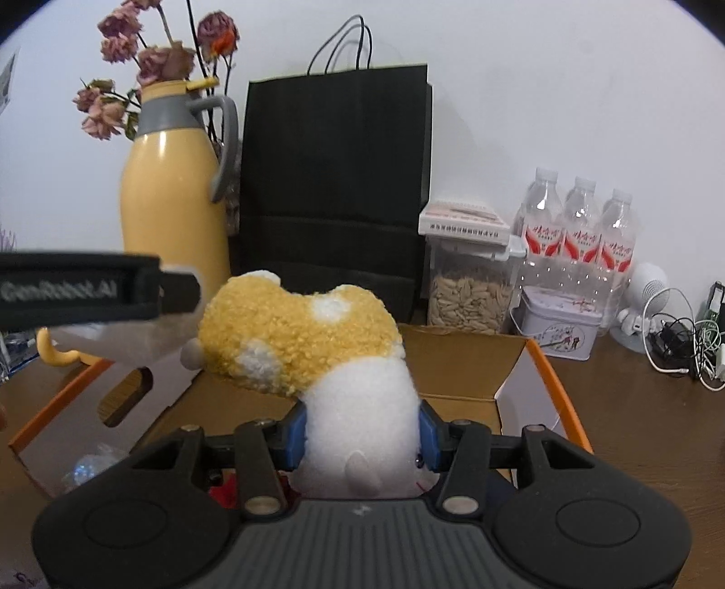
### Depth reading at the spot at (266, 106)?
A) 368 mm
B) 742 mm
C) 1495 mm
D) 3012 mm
A

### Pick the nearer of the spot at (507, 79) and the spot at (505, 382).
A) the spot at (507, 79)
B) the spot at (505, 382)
B

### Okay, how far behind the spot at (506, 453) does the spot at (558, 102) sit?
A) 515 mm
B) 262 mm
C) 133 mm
B

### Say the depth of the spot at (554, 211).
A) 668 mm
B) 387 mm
B

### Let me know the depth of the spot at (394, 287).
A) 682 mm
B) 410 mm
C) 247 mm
B

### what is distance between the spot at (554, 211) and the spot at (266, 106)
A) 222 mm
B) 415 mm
B

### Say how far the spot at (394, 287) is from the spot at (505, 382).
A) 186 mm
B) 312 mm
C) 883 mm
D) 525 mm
A

